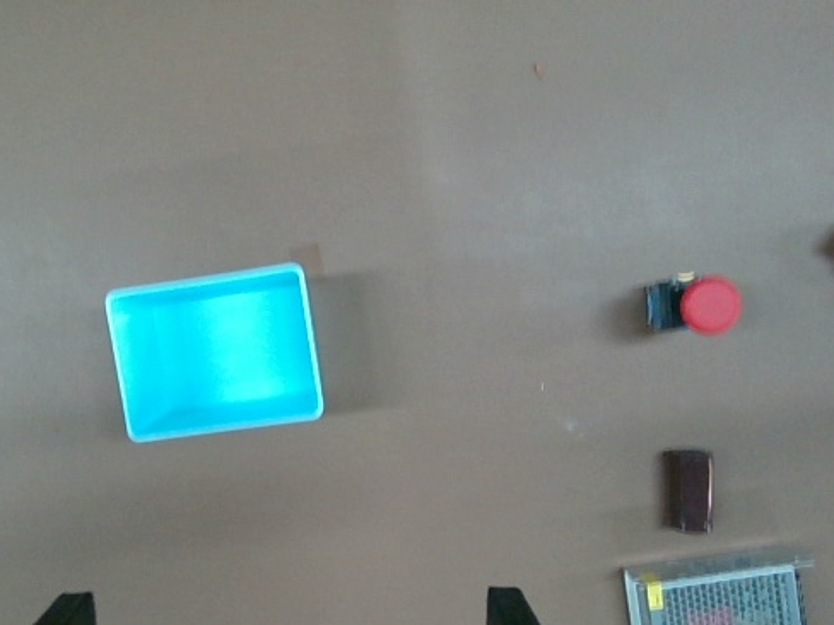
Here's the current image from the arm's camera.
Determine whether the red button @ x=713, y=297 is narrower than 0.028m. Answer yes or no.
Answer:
No.
